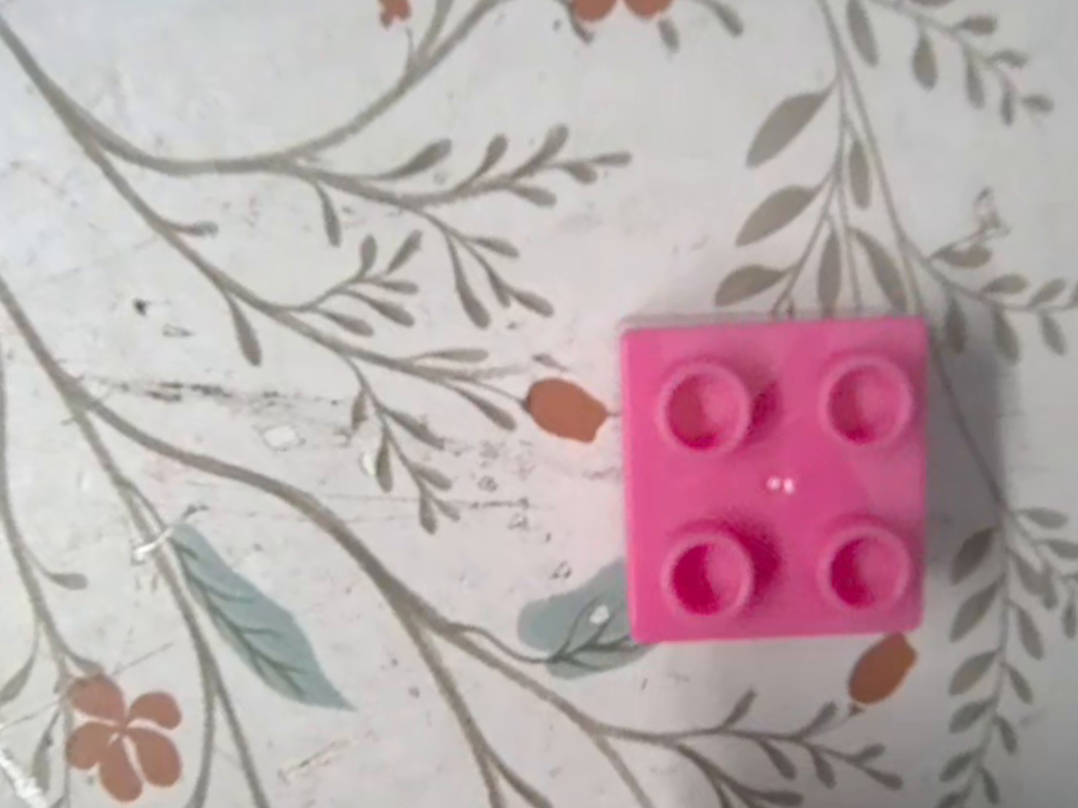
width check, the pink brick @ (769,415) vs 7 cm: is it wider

No

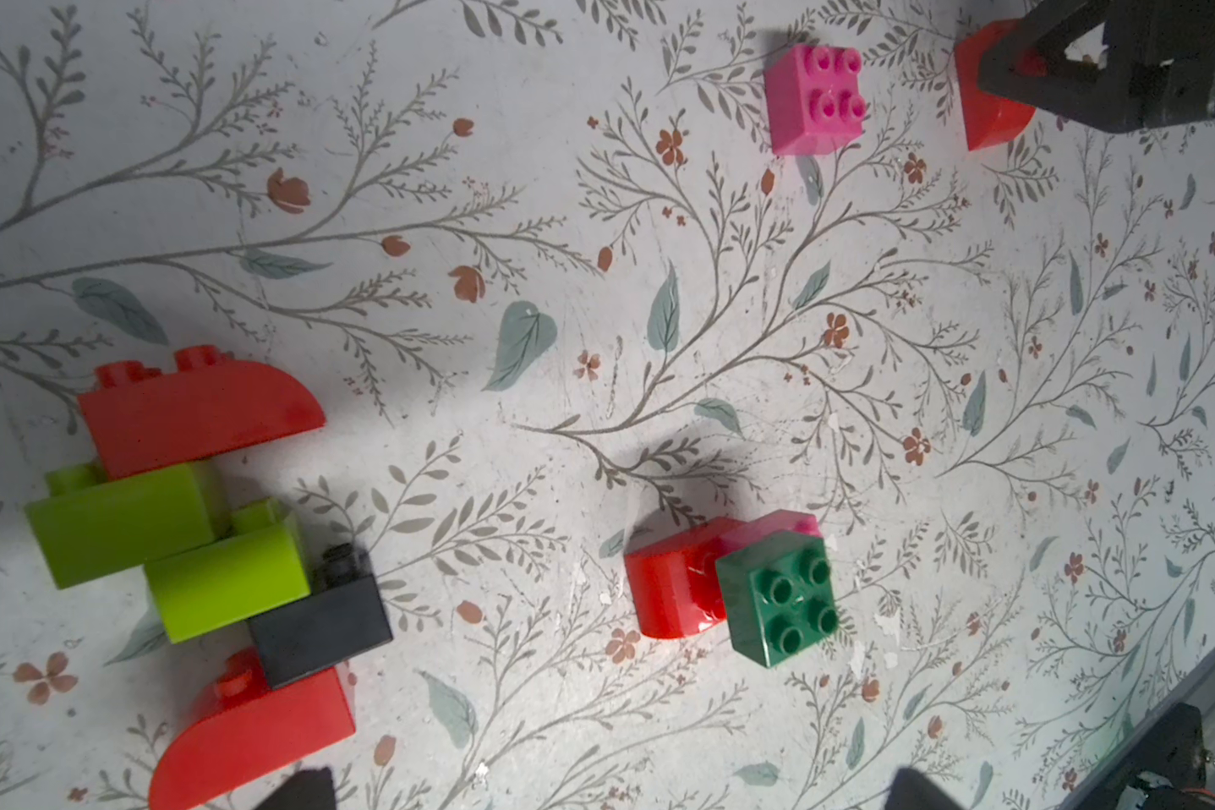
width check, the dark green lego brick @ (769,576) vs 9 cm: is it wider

No

